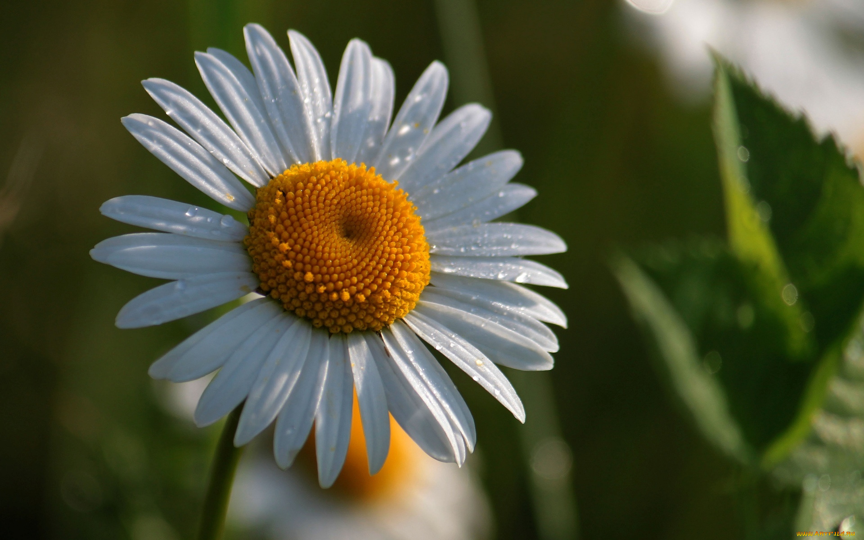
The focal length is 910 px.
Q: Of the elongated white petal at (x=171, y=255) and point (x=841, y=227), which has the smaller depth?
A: The elongated white petal at (x=171, y=255) is in front.
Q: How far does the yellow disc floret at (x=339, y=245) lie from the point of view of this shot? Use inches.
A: Somewhere near 3.4 in.
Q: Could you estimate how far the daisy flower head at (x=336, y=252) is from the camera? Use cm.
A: The camera is 8.6 cm from the daisy flower head at (x=336, y=252).
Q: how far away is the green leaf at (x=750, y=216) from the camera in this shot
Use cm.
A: It's 10.5 cm away.
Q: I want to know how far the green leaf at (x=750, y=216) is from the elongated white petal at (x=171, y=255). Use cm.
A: Roughly 6.5 cm.
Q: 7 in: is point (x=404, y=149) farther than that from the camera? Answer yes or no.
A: no
